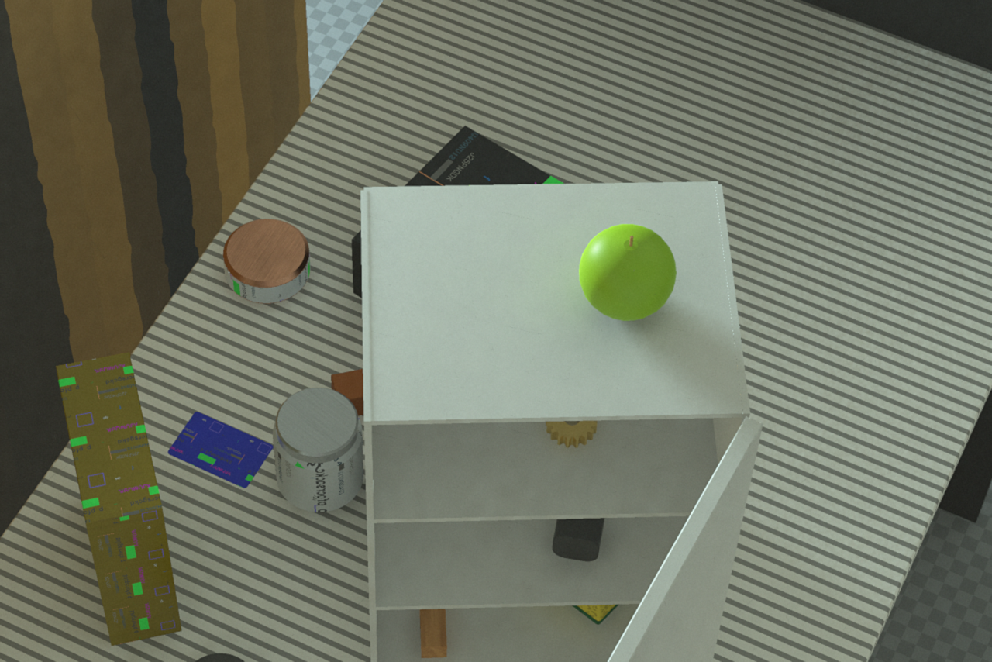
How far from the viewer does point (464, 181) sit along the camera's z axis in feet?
7.870

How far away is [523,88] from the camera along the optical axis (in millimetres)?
2587

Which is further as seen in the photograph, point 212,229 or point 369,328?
point 212,229

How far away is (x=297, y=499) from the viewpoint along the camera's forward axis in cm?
226.2

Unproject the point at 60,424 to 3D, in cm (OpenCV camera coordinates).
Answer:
(-51.5, 11.1, 290.0)

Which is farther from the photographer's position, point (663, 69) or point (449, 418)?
point (663, 69)

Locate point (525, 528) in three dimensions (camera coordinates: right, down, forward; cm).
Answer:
(2.6, 16.9, 210.3)

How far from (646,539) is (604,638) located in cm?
14.6

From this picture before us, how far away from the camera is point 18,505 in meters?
2.877

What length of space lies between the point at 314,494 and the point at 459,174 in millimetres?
366

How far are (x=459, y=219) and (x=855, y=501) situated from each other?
57.3 centimetres

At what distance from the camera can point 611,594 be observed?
2.068 meters

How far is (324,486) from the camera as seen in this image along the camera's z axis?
2235mm

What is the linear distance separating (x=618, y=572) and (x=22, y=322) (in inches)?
35.44

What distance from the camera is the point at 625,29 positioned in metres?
2.640

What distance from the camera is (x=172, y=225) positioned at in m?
2.983

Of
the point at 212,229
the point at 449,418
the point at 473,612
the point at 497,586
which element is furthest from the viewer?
the point at 212,229

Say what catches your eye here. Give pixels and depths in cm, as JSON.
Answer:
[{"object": "plug", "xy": [578, 538], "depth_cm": 205.7}, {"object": "can", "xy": [266, 260], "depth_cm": 240.2}]
